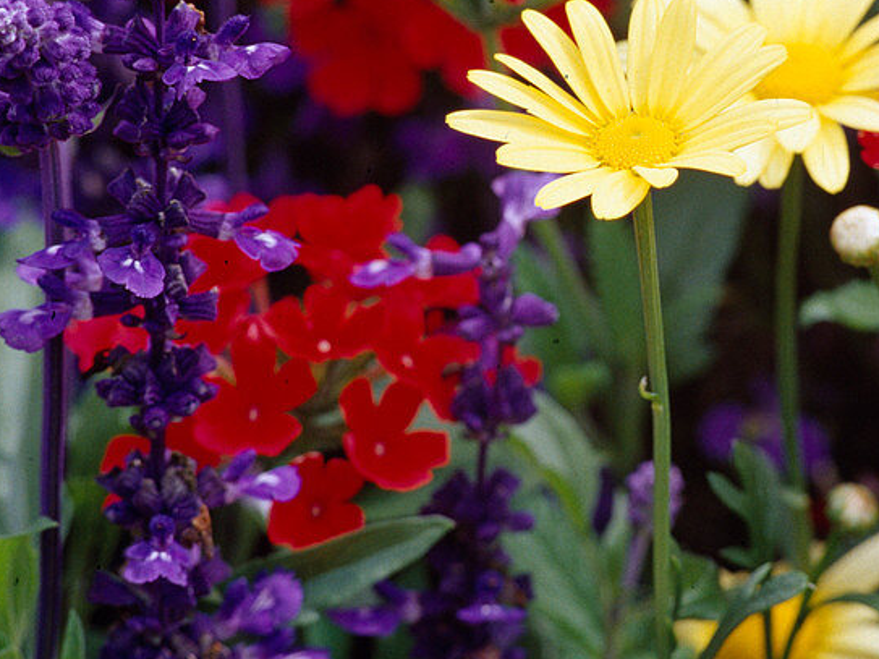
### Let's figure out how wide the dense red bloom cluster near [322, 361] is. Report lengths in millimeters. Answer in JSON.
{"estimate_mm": 56}

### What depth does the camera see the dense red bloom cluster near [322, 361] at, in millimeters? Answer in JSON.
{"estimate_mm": 395}

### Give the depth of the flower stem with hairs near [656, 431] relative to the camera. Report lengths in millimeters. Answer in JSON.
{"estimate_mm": 348}

